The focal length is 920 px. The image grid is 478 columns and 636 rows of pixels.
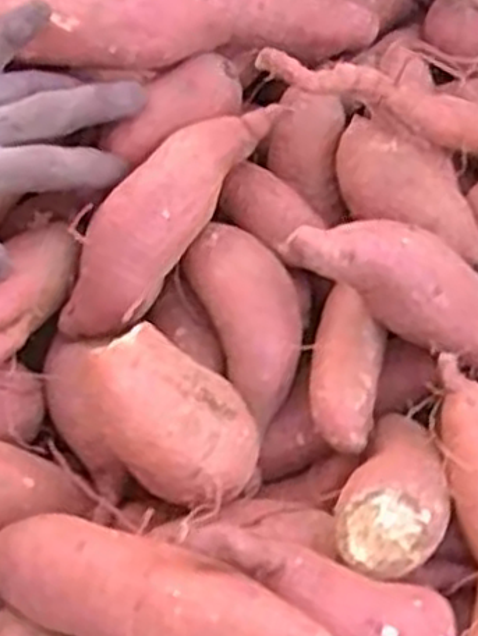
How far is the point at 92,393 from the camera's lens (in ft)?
1.335

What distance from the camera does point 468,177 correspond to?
50.6 cm

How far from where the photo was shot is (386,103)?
1.493 feet

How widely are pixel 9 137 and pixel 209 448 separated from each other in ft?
0.599

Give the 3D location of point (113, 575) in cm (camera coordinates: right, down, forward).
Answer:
(-4.9, 9.9, 37.0)

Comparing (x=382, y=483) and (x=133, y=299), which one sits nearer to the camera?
(x=382, y=483)

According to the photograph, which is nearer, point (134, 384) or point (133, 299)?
point (134, 384)

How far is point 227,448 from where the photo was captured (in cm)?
40.9

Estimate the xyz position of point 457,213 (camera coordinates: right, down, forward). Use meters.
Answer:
(0.108, -0.052, 0.458)

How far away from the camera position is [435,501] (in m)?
0.406

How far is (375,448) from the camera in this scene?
42.9 centimetres

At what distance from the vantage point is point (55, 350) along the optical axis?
47.1 cm

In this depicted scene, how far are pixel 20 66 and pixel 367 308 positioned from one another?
0.222 metres

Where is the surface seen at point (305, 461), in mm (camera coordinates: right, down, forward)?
(33, 70, 473)

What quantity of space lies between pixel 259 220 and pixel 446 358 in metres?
0.116

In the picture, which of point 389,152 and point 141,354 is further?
point 389,152

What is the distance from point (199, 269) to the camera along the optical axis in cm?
45.7

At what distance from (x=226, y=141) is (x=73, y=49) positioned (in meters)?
0.097

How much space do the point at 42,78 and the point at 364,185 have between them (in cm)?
17.4

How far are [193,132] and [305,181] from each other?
77mm

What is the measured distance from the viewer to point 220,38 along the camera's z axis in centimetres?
47.9
